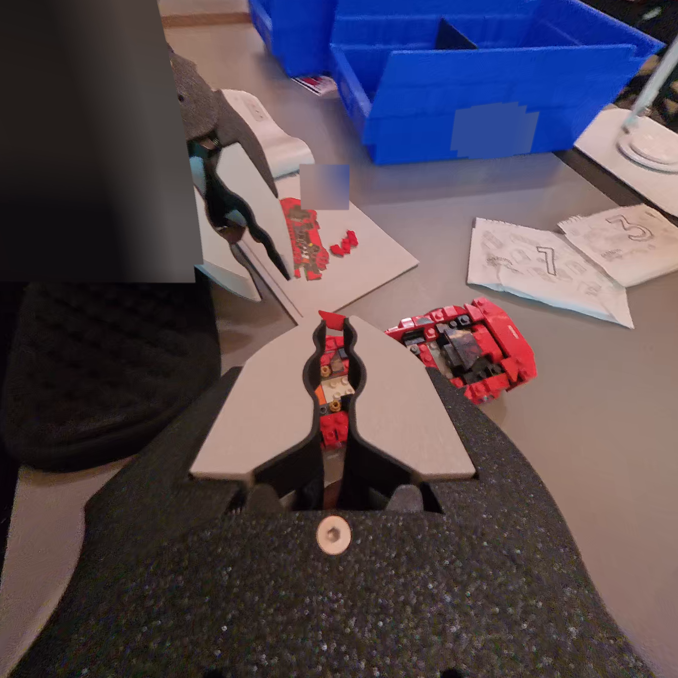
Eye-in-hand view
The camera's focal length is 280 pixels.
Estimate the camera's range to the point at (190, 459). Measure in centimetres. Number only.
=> 6.6
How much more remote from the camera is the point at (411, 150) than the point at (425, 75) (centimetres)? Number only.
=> 6.7
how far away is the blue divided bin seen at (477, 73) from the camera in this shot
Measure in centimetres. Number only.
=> 26.8
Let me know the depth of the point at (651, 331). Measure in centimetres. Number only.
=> 23.5
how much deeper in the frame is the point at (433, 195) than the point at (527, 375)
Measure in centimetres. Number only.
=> 13.9
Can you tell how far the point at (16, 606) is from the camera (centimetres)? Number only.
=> 13.9
